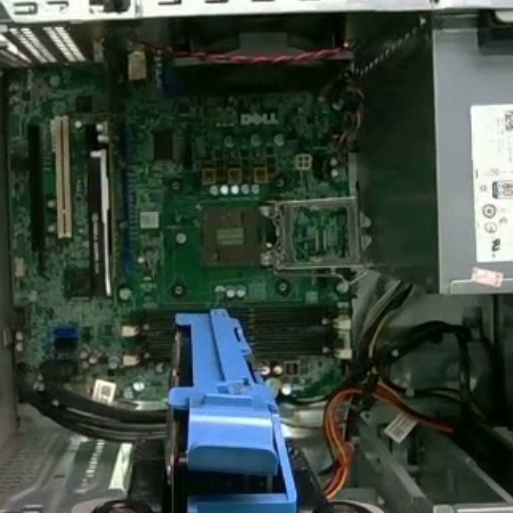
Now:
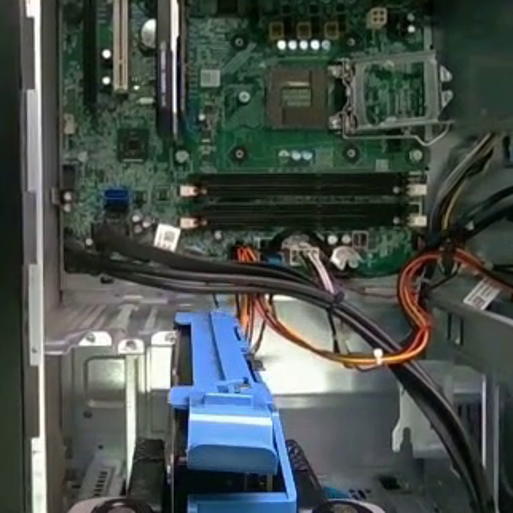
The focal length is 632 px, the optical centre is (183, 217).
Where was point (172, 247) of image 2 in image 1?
[109, 400]
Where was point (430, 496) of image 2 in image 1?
out of view
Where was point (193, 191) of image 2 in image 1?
[134, 331]
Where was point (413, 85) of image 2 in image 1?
[339, 221]
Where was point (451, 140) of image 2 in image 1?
[374, 274]
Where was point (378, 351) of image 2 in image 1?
hidden
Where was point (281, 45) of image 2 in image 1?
[213, 189]
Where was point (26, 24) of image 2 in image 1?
out of view
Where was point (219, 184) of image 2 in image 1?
[159, 320]
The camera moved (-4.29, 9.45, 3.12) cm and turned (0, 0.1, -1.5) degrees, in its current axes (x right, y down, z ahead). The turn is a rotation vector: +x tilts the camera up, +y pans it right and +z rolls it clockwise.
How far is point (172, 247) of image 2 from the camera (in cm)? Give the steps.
Same point in image 1: (109, 400)
Lens distortion: small
Corrected for the turn = (109, 400) rotated by (0, -0.1, 1.5) degrees = (103, 398)
Parallax in y = 398 - 247 = 151 px
Pixels from centre = 398 - 217 = 181 px
Depth = (focal length * move down - pixels from centre * move ahead) / parallax = (632 * 9.45 - 181 * 3.12) / 151 = (5972.4 - 564.72) / 151 = 5407.68 / 151 = 35.8 cm
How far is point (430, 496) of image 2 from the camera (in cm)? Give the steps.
Same point in image 1: out of view, so can't triangulate
Depth ≈ 41.6 cm
